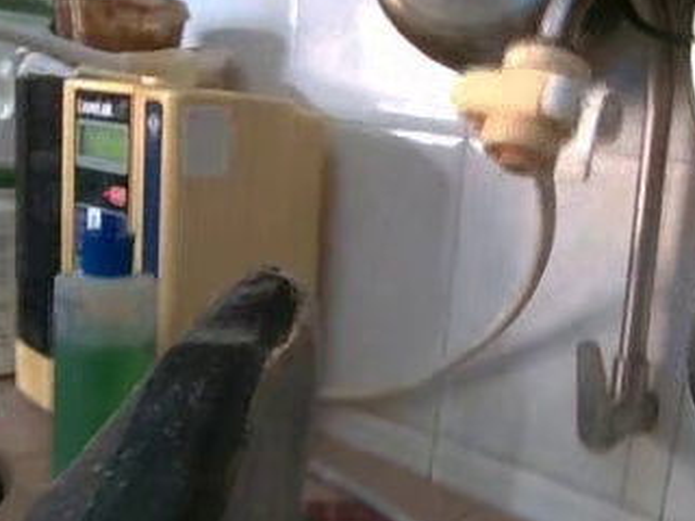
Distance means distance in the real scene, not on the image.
From the spot at pixel (166, 496) to the spot at pixel (183, 200) it is 55.2 centimeters.
In the real scene, the spot at pixel (507, 111) and the spot at pixel (517, 14) are separated by 11.8 centimeters, point to point.
Seen from the camera, the spot at pixel (517, 14) lies at a depth of 47.7 centimeters.
Along the camera's viewing axis, the spot at pixel (166, 496) is 6.3 centimeters out.
From the camera's viewpoint, the closer of the spot at pixel (183, 200) and the spot at pixel (507, 111) is the spot at pixel (507, 111).
Of the two, the spot at pixel (439, 424) and the spot at pixel (131, 498), the one nearest the camera is the spot at pixel (131, 498).
